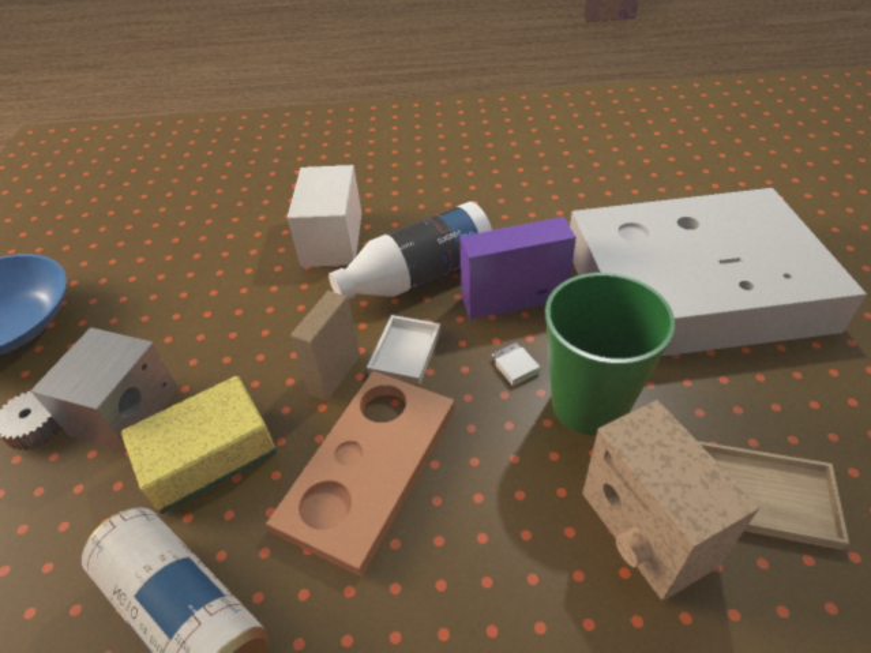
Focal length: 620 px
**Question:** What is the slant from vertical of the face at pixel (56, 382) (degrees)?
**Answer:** 90°

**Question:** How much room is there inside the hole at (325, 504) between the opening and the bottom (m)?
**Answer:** 0.008 m

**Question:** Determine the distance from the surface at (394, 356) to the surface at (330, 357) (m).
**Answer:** 0.069 m

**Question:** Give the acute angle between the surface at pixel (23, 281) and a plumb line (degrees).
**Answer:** 50°

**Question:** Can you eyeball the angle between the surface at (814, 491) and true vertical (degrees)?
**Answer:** 90°

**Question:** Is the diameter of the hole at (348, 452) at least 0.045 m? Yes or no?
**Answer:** No

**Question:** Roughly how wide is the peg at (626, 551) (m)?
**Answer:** 0.021 m

